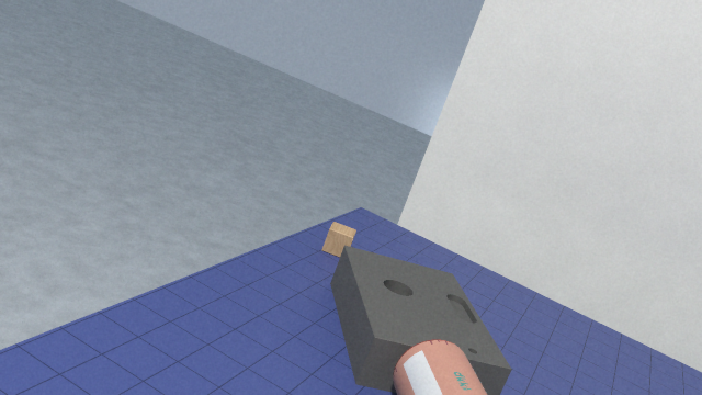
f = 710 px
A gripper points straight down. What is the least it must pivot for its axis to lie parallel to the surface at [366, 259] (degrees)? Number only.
90
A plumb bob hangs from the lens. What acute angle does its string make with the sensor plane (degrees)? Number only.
17
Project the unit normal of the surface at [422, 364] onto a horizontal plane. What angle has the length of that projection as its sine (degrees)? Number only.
48
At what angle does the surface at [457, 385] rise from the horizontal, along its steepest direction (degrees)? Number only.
16
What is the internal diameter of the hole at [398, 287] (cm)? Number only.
2.5
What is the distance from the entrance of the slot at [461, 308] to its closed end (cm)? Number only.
0.5
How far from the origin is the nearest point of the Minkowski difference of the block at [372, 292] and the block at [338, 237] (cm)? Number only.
6.2
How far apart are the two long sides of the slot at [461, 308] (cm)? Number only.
1.7
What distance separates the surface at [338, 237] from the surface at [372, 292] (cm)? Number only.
14.9
